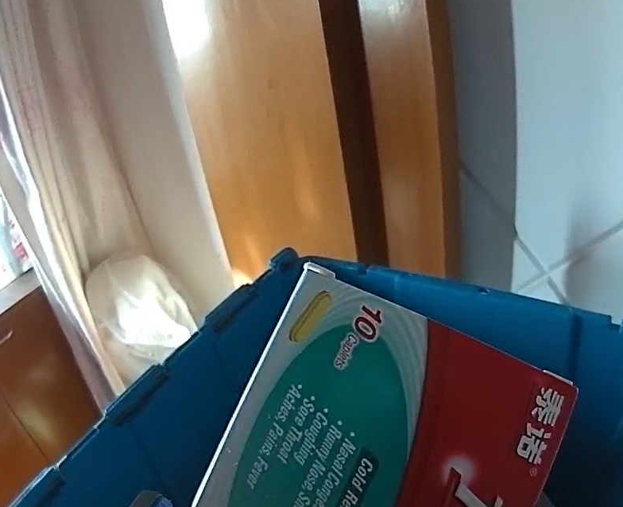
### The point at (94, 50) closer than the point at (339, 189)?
Nope.

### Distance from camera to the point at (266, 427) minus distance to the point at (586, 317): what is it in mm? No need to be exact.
-248mm.

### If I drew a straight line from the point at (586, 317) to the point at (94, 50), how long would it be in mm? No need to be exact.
1278mm.

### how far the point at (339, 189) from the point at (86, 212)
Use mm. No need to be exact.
852mm.

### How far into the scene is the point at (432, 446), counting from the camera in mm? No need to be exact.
92mm.

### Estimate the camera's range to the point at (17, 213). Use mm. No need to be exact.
992mm.

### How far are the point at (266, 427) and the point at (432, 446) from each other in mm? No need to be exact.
35mm.

